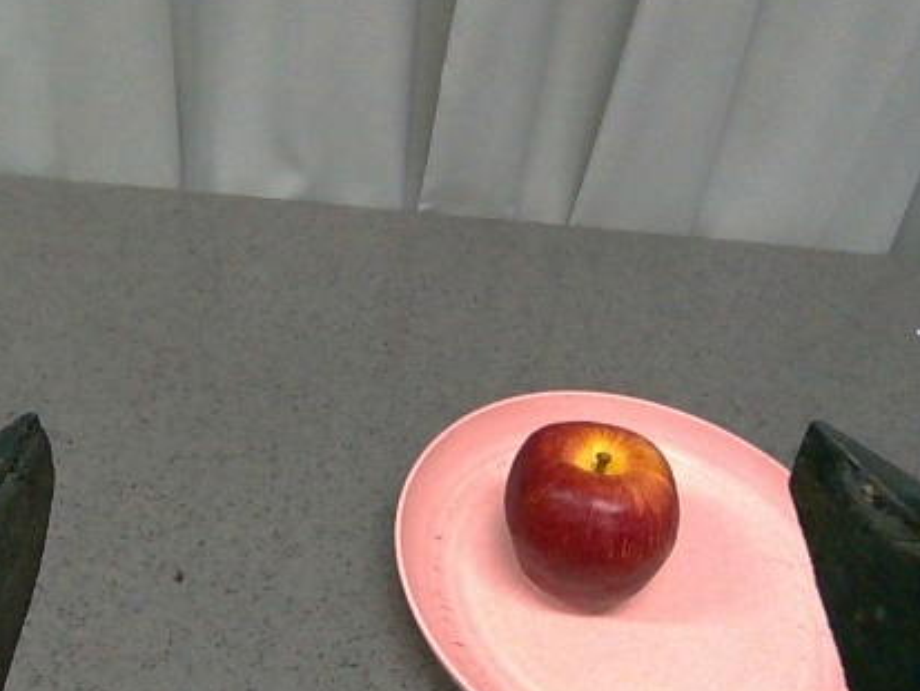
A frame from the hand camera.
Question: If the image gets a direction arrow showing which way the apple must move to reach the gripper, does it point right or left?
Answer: left

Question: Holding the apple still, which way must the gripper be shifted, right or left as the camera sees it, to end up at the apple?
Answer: right

